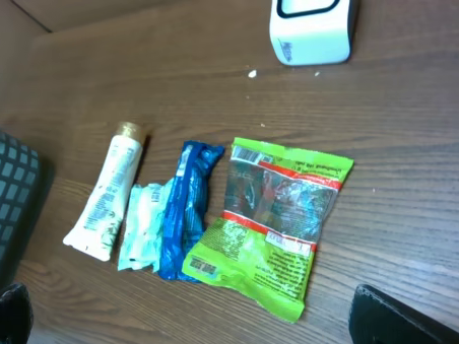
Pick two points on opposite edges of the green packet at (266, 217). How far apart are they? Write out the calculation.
True span ≈ 17.3 cm
Edges: (241, 292), (290, 148)
Span in the image = √((290 − 241)² + (292 − 148)²) = 152 px
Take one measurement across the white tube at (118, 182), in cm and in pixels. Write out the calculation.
True span ≈ 20.0 cm
Edges: (85, 252), (142, 133)
Span in the image = √((142 − 85)² + (252 − 133)²) = 132 px
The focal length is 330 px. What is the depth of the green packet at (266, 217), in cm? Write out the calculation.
Distance = focal length × true span ÷ span in the image = 330 × 17.3 ÷ 152 = 37.6 cm
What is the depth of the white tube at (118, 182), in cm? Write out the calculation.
Distance = focal length × true span ÷ span in the image = 330 × 20.0 ÷ 132 = 50.0 cm
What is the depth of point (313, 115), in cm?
39.8
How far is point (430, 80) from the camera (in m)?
0.34
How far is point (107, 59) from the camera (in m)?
0.69
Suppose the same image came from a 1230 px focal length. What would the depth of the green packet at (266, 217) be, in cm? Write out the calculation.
Distance = focal length × true span ÷ span in the image = 1230 × 17.3 ÷ 152 = 140.0 cm
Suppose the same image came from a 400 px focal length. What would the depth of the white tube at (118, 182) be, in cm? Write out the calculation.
Distance = focal length × true span ÷ span in the image = 400 × 20.0 ÷ 132 = 60.6 cm
